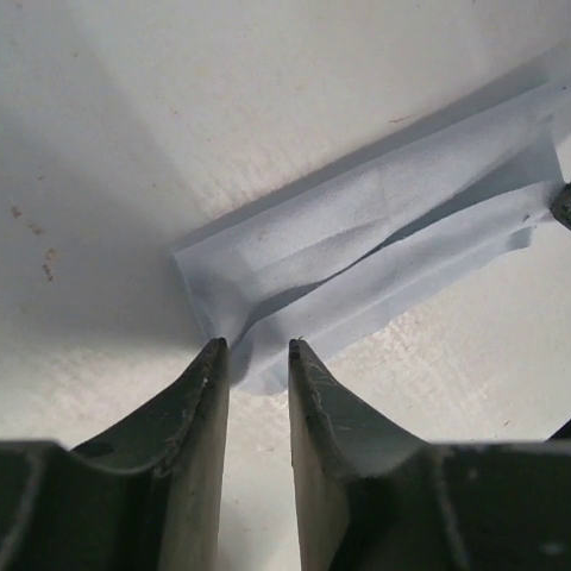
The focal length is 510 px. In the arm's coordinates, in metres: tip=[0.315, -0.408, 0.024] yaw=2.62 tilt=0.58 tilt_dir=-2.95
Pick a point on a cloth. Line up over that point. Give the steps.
Cloth: pixel (318, 268)
Going straight down, the gripper lands at: (247, 335)
Offset right in the picture ~ 0.024 m
Offset up in the picture ~ 0.017 m
Picture right, in the arm's axes = (cos(yaw), sin(yaw)) = (cos(2.62), sin(2.62)) = (-0.867, 0.498)
Picture up, in the arm's axes = (-sin(yaw), cos(yaw)) = (-0.498, -0.867)
Move = offset right * picture right + offset up * picture up = 0.024 * (-0.867, 0.498) + 0.017 * (-0.498, -0.867) = (-0.029, -0.003) m
New position = tip + move = (0.315, -0.408) + (-0.029, -0.003) = (0.286, -0.411) m
Distance to move = sqrt((-0.029)**2 + (-0.003)**2) = 0.029 m
Lined up already (within 0.02 m)? 0.029 >= 0.02, so no
